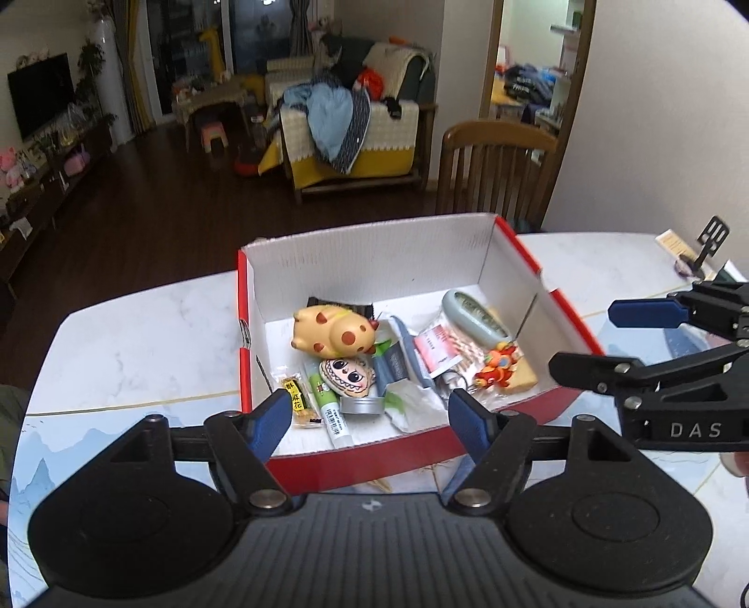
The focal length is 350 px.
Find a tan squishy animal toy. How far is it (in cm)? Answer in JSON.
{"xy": [328, 332], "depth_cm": 30.8}
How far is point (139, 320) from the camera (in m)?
0.395
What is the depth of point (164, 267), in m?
1.585
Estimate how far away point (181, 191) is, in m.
2.139
